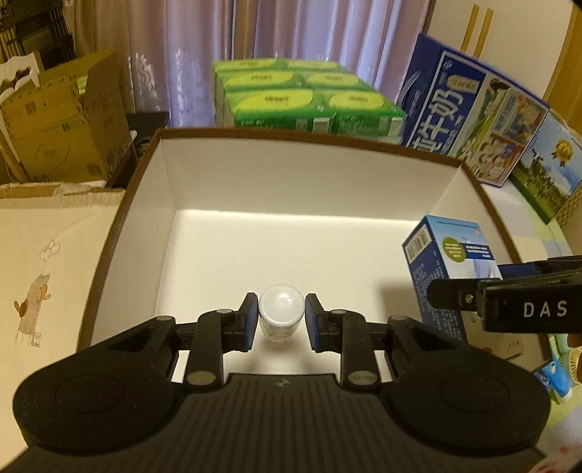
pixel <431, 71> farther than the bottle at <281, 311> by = 6.6 inches
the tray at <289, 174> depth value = 11.2 inches
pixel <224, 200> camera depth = 12.2 inches
